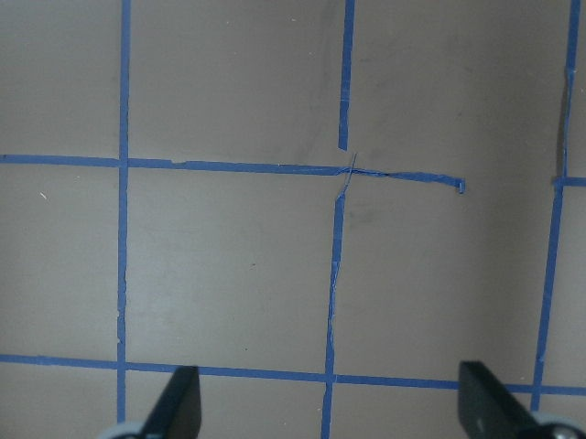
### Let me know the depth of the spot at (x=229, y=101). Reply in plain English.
In camera coordinates, the spot at (x=229, y=101) has a depth of 47 cm.

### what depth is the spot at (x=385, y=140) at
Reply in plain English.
The camera is separated from the spot at (x=385, y=140) by 46 cm.

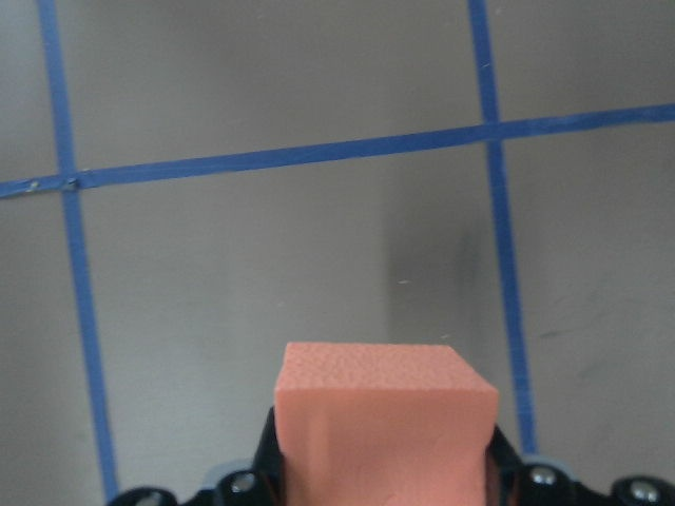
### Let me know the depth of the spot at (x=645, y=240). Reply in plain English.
In camera coordinates, the spot at (x=645, y=240) has a depth of 28 cm.

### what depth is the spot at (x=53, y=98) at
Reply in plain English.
The camera is separated from the spot at (x=53, y=98) by 28 cm.

